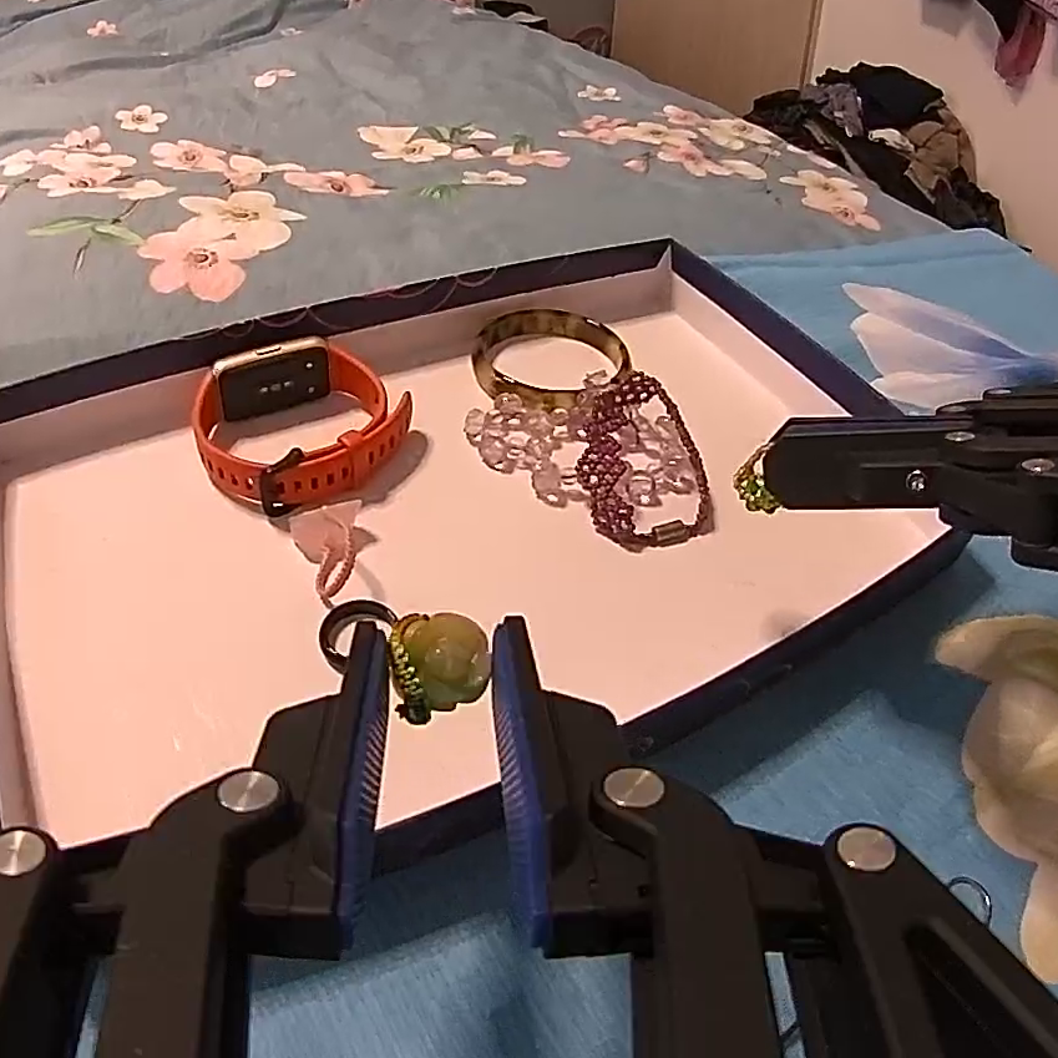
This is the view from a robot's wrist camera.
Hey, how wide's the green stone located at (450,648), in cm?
1.3 cm
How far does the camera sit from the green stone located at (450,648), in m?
0.124 m
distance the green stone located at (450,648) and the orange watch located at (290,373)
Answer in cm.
16.4 cm
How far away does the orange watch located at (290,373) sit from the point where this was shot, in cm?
26.7 cm
